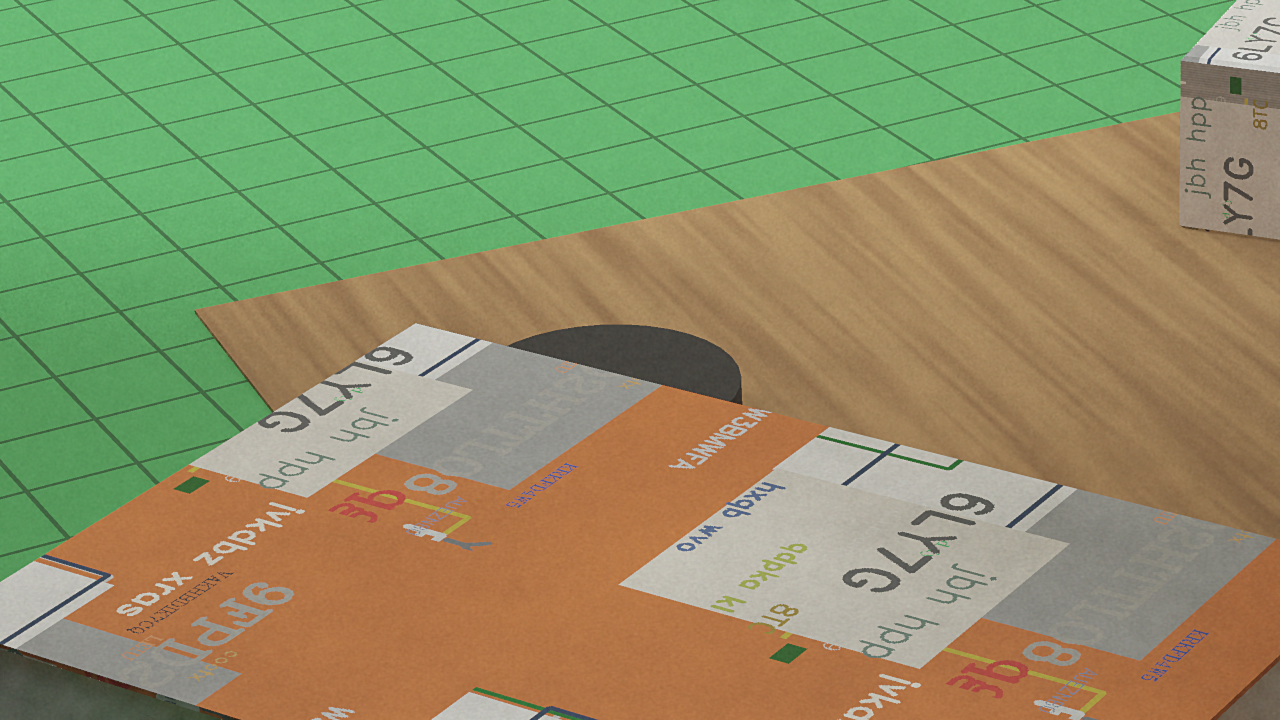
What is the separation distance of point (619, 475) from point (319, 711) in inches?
3.43

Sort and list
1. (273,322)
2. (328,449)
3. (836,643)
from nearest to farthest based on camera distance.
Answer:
1. (836,643)
2. (328,449)
3. (273,322)

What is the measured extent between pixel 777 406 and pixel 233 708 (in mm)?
190

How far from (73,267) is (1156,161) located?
0.23 meters

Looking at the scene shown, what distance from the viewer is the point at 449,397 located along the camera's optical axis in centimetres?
77.5

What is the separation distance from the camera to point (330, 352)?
874 mm

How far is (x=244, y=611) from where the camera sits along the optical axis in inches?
27.87

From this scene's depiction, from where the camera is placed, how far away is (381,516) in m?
0.73

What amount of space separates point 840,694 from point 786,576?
39mm

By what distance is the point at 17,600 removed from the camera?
0.71m

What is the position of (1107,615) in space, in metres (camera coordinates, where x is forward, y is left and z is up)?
(0.695, -0.072, -0.039)

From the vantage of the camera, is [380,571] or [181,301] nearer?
[380,571]

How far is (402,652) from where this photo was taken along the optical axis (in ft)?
2.28

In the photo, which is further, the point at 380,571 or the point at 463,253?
the point at 463,253

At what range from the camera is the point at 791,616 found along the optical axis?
69.9 centimetres

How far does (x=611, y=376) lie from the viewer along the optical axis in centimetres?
77.9

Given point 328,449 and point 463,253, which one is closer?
point 328,449

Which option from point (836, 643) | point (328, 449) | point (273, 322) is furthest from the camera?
point (273, 322)

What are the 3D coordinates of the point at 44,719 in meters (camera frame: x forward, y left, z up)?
(0.705, 0.093, -0.056)

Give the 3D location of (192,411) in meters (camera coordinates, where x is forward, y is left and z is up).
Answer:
(0.855, 0.084, -0.010)

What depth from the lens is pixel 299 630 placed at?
70.2cm

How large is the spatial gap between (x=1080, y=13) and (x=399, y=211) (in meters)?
0.18
